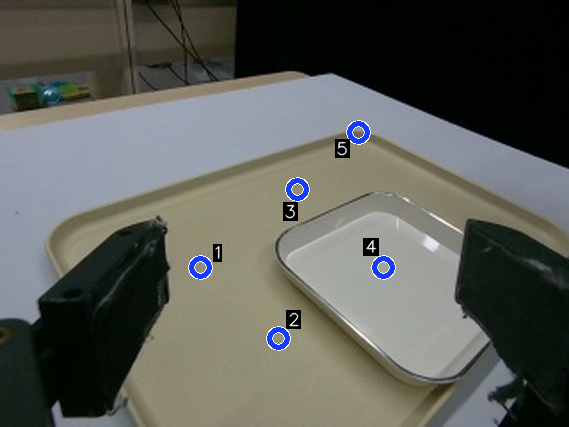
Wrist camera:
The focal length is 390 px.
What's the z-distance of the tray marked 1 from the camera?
28.8cm
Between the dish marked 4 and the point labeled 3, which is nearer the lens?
the dish marked 4
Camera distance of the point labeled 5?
48.4cm
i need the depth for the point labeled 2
24.7cm
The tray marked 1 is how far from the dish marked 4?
14.4cm
